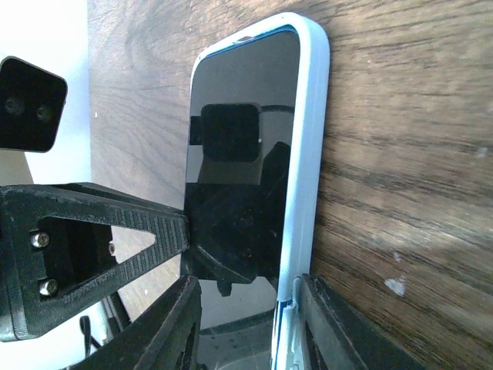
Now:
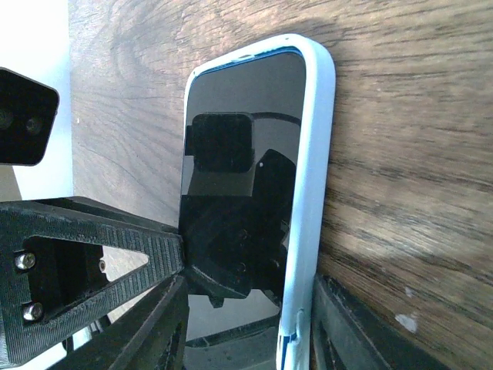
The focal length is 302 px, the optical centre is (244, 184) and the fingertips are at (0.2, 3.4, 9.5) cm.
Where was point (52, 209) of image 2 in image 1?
[63, 191]
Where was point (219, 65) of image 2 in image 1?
[221, 49]
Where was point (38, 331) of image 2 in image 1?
[53, 306]
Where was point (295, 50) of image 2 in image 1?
[291, 28]
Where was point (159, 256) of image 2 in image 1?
[166, 235]
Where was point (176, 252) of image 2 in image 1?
[182, 231]
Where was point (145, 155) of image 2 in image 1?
[157, 143]
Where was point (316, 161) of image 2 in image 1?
[310, 138]
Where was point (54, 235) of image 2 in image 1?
[66, 215]
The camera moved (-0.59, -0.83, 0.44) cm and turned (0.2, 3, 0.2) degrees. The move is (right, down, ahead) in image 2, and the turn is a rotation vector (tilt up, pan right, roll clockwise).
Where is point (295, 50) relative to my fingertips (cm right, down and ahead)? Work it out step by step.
In image 1: (291, 28)
Lens distortion: small
Without the rotation = (291, 28) rotated by (-0.2, -3, -0.2) degrees = (274, 30)
Disparity in x = 274 − 295 = -21 px
Pixels from centre = 274 − 244 = 30 px
Depth = (focal length × move right − pixels from centre × move ahead) / disparity = (302 × (-0.59) − 30 × 0.44) / (-21) = (-178.18 − 13.2) / (-21) = -191.38 / (-21) = 9.1 cm
Right of the camera = (x − centre x) × depth / focal length = (295 − 244) × 9.1 / 302 = 1.5 cm
Down from the camera = (y − centre y) × depth / focal length = (50 − 184) × 9.1 / 302 = -4.0 cm
From the fingertips = (right, down, depth) − fingertips = (1.5, -4.0, 9.1) − (0.2, 3.4, 9.5) = (1.3, -7.4, -0.4) cm
Between the fingers? no
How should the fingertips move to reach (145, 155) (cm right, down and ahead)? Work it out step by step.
In image 1: (157, 143)
Lens distortion: small
Without the rotation = (157, 143) rotated by (-0.2, -3, -0.2) degrees = (139, 144)
Disparity in y = 144 − 155 = -11 px
Pixels from centre = 144 − 184 = -40 px
Depth = (focal length × move down − pixels from centre × move ahead) / disparity = (302 × (-0.83) − (-40) × 0.44) / (-11) = (-250.66 − (-17.6)) / (-11) = -233.06 / (-11) = 21.2 cm
Right of the camera = (x − centre x) × depth / focal length = (145 − 244) × 21.2 / 302 = -6.9 cm
Down from the camera = (y − centre y) × depth / focal length = (155 − 184) × 21.2 / 302 = -2.0 cm
From the fingertips = (right, down, depth) − fingertips = (-6.9, -2.0, 21.2) − (0.2, 3.4, 9.5) = (-7.1, -5.4, 11.7) cm
Between the fingers? no
